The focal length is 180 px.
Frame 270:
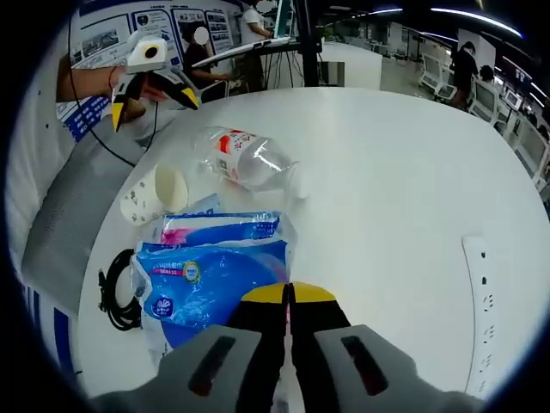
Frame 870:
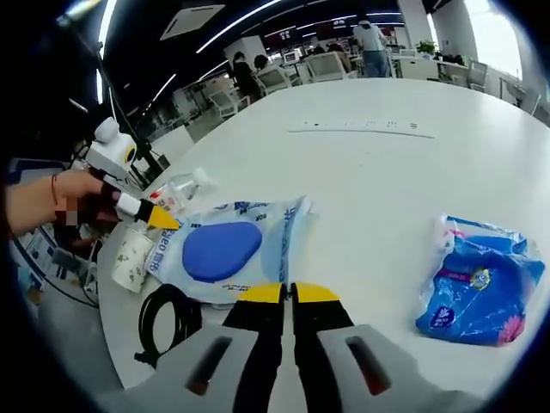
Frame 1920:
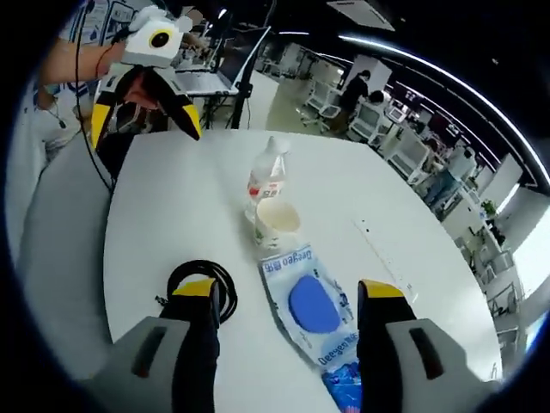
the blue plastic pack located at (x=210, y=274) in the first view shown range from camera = 119 mm
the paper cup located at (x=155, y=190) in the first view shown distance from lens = 157 mm
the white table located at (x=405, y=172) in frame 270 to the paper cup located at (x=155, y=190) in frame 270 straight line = 302 mm
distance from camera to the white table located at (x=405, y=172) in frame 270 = 201 mm
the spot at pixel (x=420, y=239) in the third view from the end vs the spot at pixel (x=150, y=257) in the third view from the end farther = The spot at pixel (x=420, y=239) in the third view from the end
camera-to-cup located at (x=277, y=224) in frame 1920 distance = 273 mm
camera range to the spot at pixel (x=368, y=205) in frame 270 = 179 mm
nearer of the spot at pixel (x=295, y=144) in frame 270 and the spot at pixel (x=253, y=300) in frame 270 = The spot at pixel (x=253, y=300) in frame 270
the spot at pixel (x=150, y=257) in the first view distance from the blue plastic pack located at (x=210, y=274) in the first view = 50 mm
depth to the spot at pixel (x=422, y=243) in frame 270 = 141 mm
